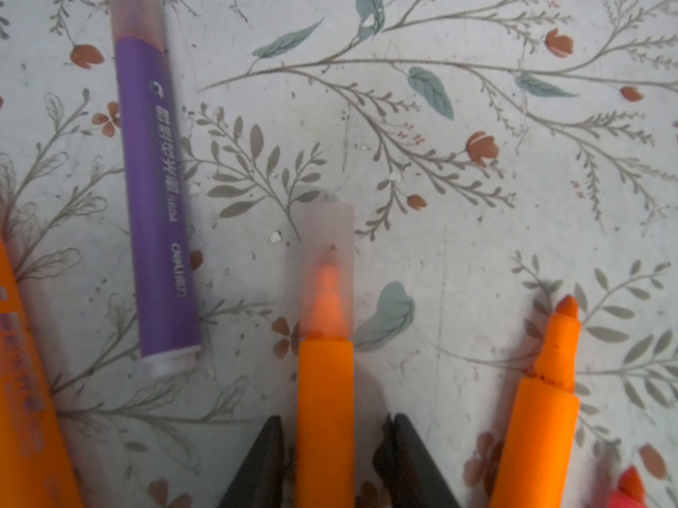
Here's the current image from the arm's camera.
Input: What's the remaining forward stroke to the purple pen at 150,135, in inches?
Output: Around 1.7in forward.
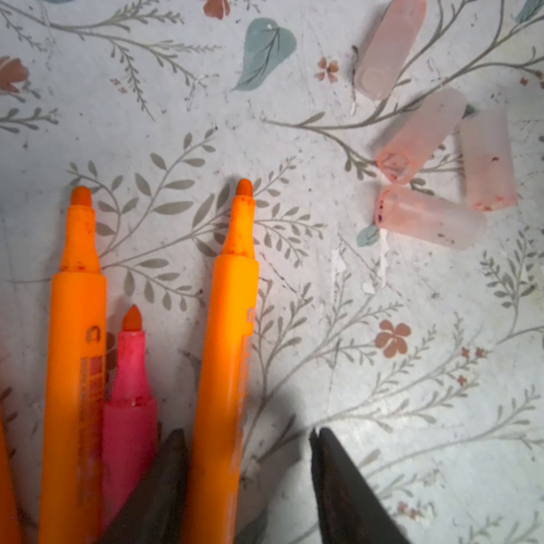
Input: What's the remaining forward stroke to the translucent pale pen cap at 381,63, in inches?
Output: Around 3.0in forward.
